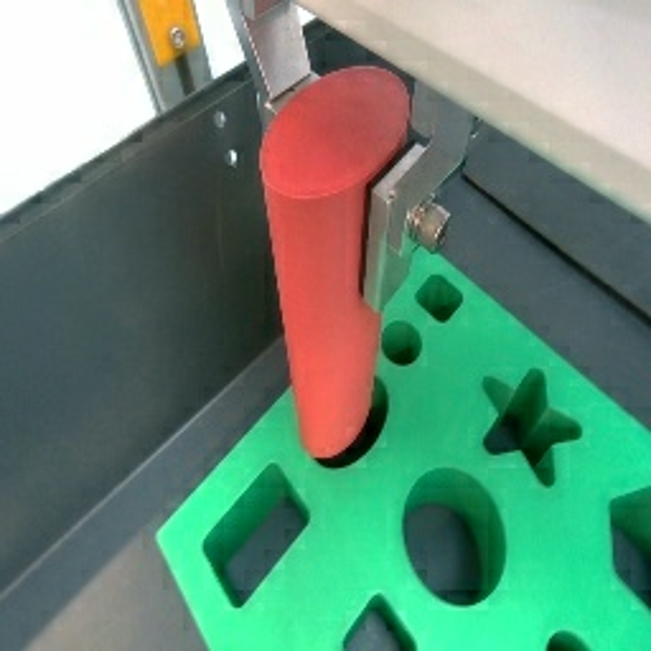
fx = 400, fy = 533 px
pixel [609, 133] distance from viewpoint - 6.4 cm
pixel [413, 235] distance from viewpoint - 10.9 cm
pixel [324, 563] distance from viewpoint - 20.2 cm
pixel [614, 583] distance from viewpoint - 18.9 cm
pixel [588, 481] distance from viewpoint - 21.0 cm
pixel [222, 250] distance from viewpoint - 26.8 cm
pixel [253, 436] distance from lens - 23.5 cm
